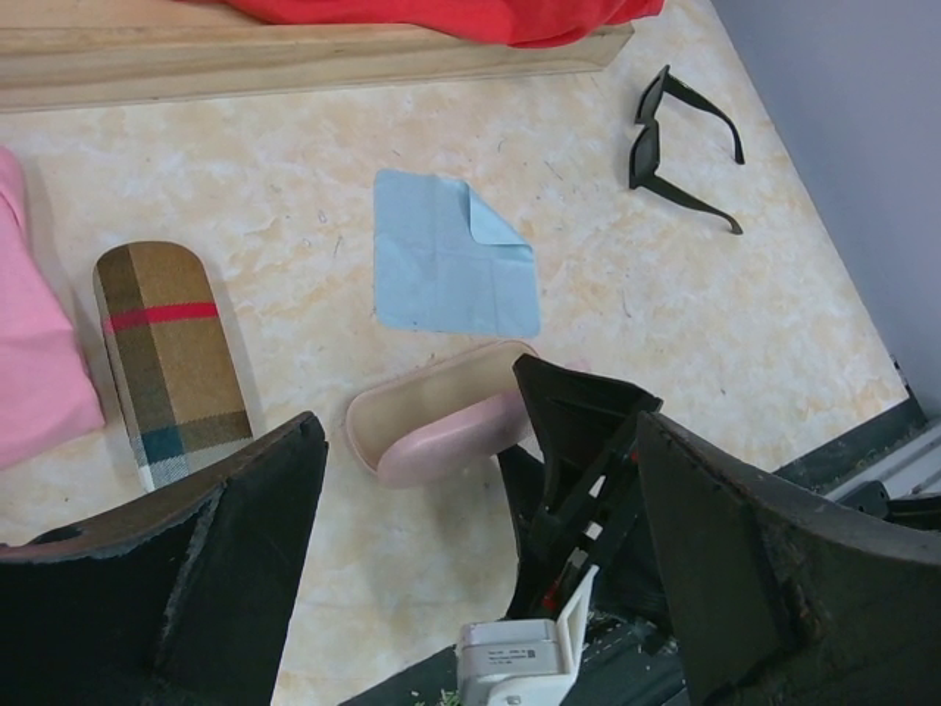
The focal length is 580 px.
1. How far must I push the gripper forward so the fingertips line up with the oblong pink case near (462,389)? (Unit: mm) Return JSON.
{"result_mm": 174}
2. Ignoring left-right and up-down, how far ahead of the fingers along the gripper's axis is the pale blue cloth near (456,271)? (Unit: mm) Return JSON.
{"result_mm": 263}
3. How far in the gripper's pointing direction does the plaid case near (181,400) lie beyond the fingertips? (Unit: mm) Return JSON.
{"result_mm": 99}
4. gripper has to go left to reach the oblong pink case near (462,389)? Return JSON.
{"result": true}
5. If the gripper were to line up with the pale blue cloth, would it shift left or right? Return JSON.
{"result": "left"}
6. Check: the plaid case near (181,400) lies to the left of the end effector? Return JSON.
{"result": true}
